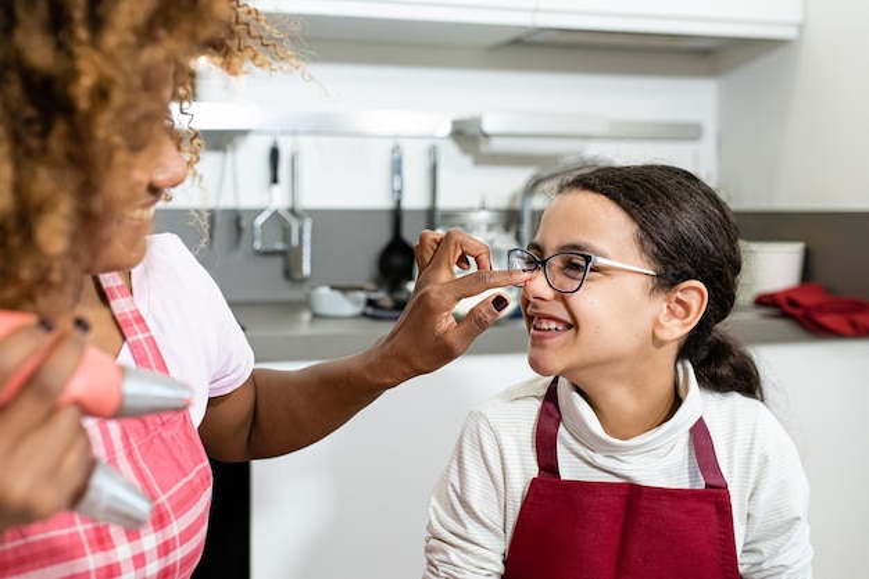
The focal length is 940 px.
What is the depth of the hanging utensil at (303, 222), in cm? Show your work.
Endpoints: (297, 148), (297, 282)
Real span: about 32.2 cm
Span in the image = 282 - 148 = 134 px
Depth = focal length * real span / span in the image = 940 * 32.2 / 134 = 225.9 cm
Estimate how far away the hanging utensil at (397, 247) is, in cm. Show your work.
Endpoints: (396, 144), (395, 294)
Real span: about 36.9 cm
Span in the image = sqrt((396 - 395)^2 + (294 - 144)^2) = 150 px
Depth = focal length * real span / span in the image = 940 * 36.9 / 150 = 231.2 cm
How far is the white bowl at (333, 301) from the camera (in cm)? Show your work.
Endpoints: (308, 299), (365, 305)
Real span: about 12.0 cm
Span in the image = sqrt((365 - 308)^2 + (305 - 299)^2) = 57 px
Depth = focal length * real span / span in the image = 940 * 12.0 / 57 = 197.9 cm
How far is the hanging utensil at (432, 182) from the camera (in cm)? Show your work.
Endpoints: (432, 144), (432, 230)
Real span: about 21.4 cm
Span in the image = 230 - 144 = 86 px
Depth = focal length * real span / span in the image = 940 * 21.4 / 86 = 233.9 cm
